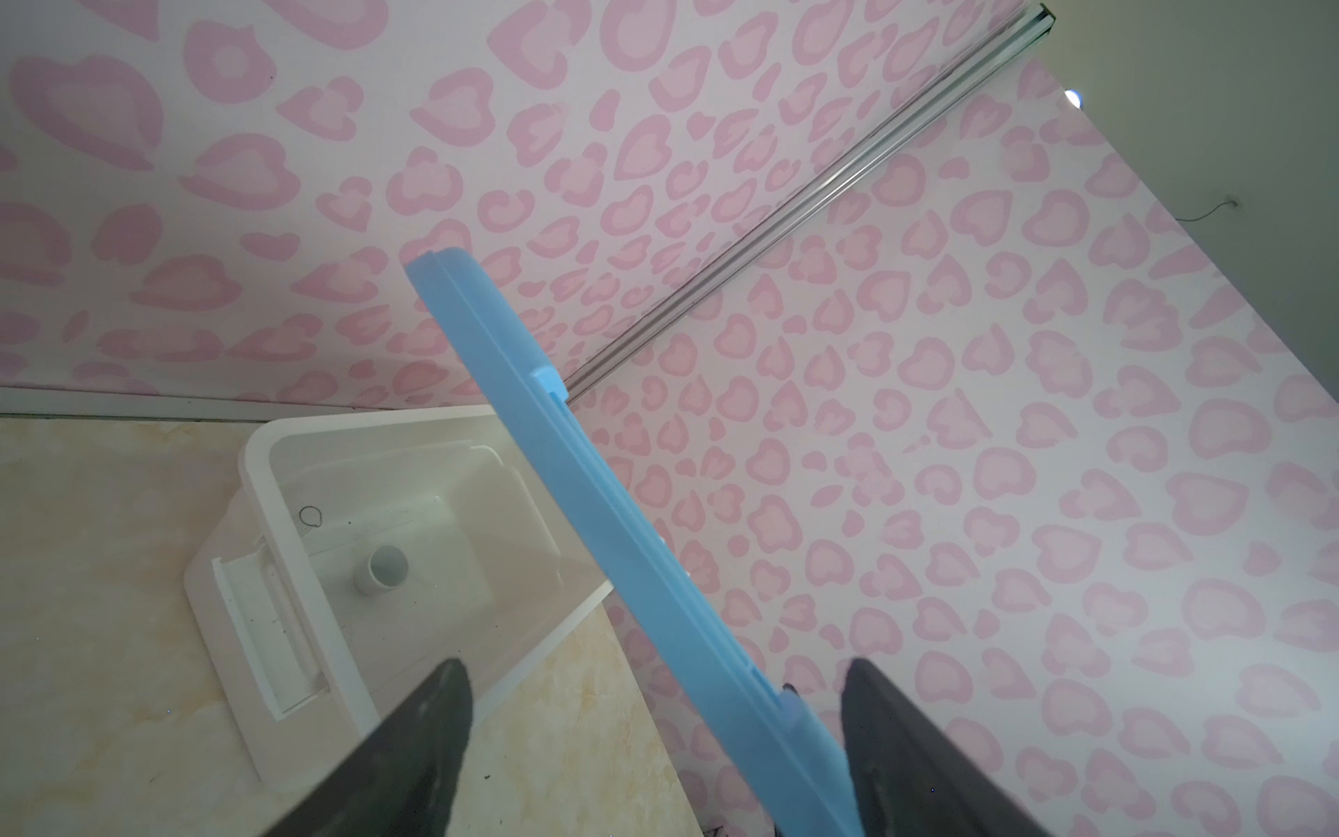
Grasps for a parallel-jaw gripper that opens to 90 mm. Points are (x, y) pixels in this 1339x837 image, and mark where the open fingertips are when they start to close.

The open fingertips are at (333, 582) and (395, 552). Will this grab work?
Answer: Yes

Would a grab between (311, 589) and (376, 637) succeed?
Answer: No

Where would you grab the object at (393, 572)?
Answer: [[354, 552], [391, 604]]

